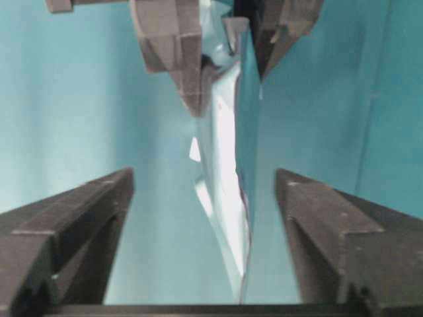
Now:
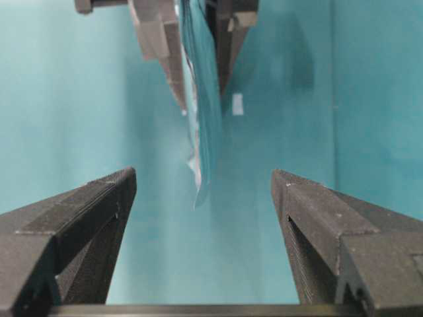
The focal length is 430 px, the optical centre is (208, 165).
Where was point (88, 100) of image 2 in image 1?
[69, 73]
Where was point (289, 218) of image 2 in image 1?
on the gripper
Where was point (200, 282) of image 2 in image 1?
[196, 275]
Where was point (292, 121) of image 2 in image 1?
[322, 112]
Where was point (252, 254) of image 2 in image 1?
[254, 251]
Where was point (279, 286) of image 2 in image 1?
[278, 281]
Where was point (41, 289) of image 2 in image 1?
on the gripper
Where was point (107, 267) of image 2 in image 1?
on the gripper
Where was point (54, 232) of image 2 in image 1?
on the gripper
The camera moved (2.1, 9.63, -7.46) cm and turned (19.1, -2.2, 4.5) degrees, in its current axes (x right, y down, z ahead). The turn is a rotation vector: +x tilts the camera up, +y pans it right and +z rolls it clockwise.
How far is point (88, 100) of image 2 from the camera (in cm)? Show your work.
Same point in image 1: (69, 73)
Lens distortion: small
With the camera's turn undone = (69, 73) rotated by (-19.1, 2.2, -4.5) degrees = (87, 228)
Disparity in y = 228 - 100 = 128 px
Pixels from centre = 228 - 165 = 63 px
Depth = (focal length · move down - pixels from centre · move ahead) / disparity = (430 · 9.63 - 63 · (-7.46)) / 128 = (4140.9 - (-469.98)) / 128 = 4610.88 / 128 = 36.0 cm
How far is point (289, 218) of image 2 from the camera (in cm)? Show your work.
Same point in image 1: it moves with the camera, so can't triangulate
Depth ≈ 13.5 cm
